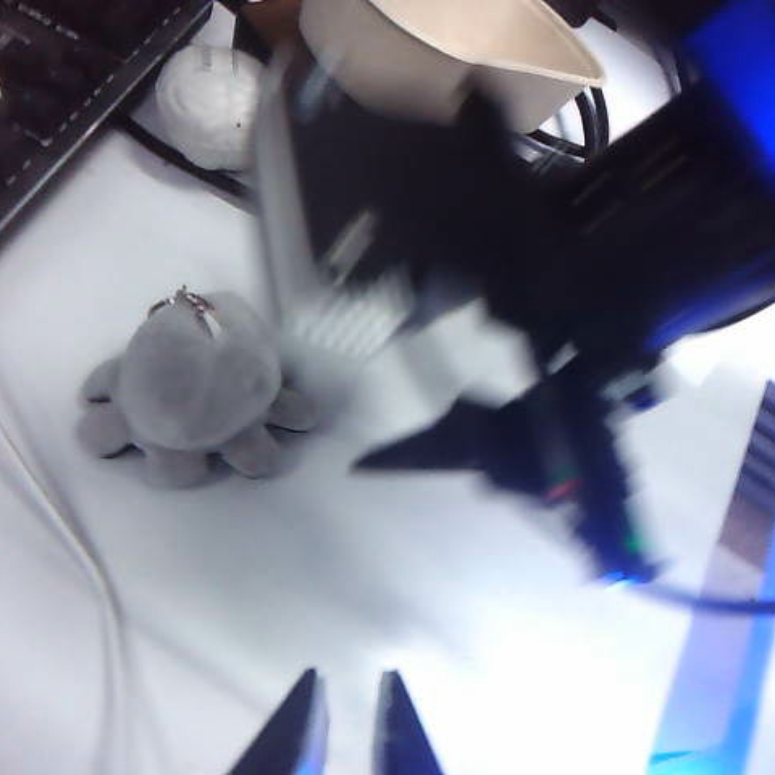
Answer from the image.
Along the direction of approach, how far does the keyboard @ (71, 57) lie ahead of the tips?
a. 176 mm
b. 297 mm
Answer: b. 297 mm
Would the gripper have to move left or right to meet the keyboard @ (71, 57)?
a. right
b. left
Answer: b. left
